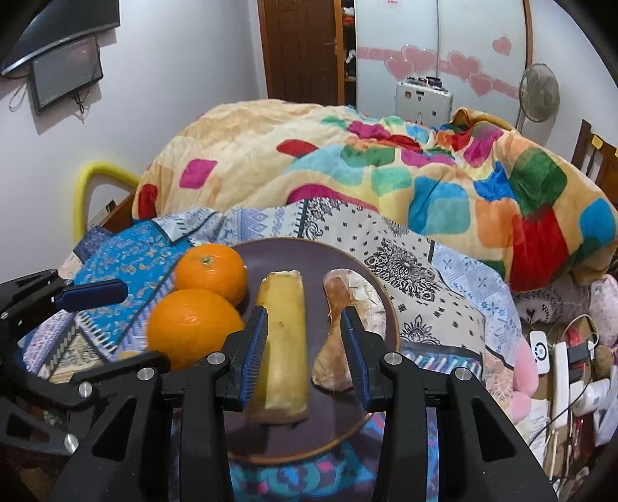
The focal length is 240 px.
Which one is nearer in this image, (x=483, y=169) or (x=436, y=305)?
(x=436, y=305)

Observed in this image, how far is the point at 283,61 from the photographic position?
1858 mm

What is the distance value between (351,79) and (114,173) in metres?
1.729

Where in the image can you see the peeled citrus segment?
(348, 301)

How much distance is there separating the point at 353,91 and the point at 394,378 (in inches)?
78.48

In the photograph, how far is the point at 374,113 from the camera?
5.041ft

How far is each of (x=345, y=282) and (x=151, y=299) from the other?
0.196 metres

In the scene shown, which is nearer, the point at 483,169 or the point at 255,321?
the point at 255,321

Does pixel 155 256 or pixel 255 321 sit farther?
pixel 155 256

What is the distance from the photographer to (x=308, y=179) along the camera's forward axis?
0.356 m

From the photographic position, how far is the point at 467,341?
153 millimetres

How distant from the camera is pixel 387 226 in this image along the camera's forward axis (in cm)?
32.0

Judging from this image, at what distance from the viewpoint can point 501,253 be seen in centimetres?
29.2

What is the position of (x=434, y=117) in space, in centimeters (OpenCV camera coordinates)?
(80.4, -84.0, 111.0)

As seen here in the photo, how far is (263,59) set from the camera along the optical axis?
187.7 cm

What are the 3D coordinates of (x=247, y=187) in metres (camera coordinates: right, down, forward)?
(-0.103, -0.130, 0.429)

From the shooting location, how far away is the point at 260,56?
1857 mm

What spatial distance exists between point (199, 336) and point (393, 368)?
9.7 centimetres
